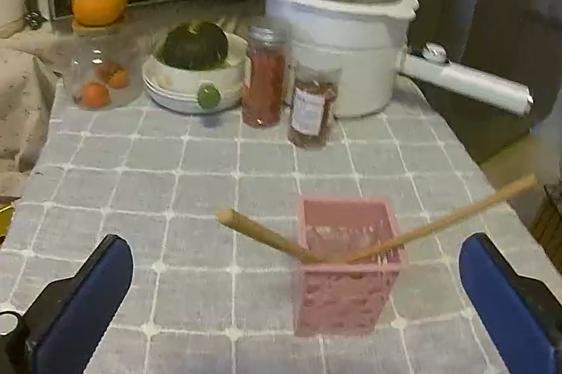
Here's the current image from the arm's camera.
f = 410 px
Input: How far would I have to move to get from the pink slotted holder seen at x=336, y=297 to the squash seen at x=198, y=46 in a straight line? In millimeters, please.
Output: 408
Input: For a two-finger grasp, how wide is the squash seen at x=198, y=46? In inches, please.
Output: 3.9
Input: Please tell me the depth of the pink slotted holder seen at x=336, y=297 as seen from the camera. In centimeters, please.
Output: 27.8
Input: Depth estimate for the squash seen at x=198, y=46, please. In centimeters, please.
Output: 55.9
